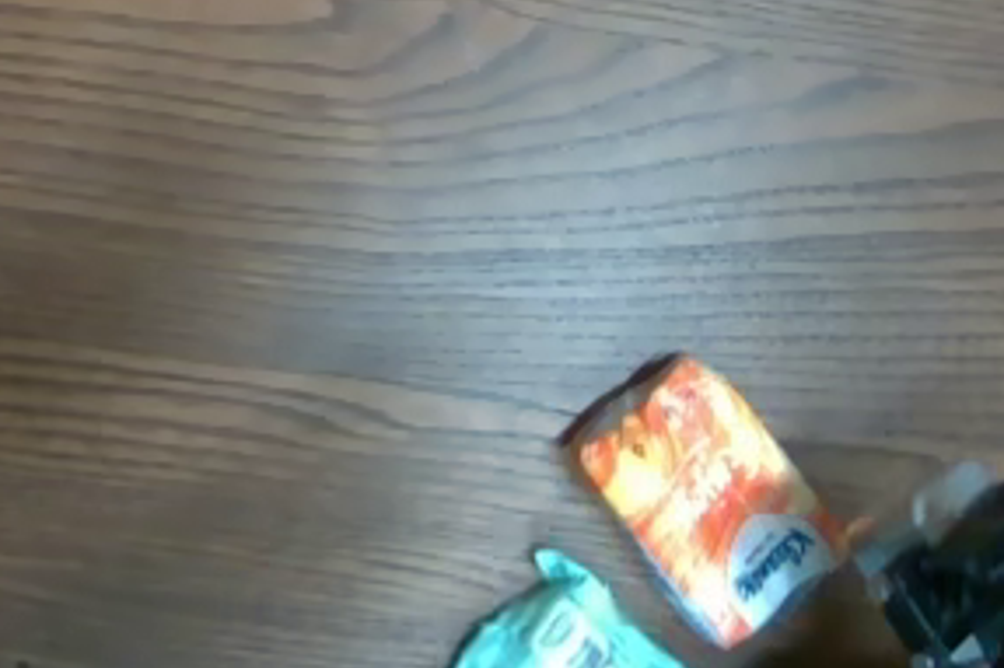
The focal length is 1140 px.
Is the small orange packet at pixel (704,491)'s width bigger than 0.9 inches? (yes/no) yes
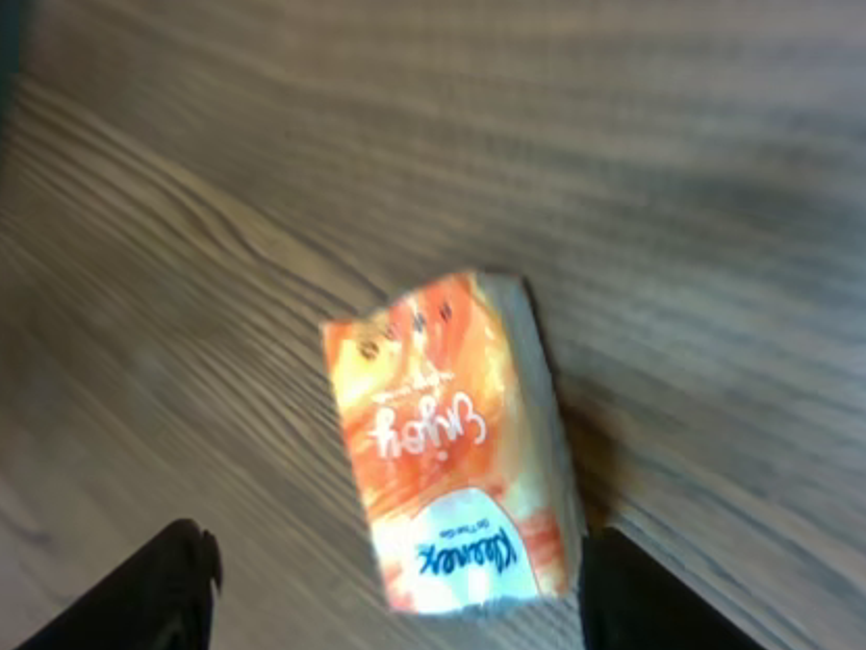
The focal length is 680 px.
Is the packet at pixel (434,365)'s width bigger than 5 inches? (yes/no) no
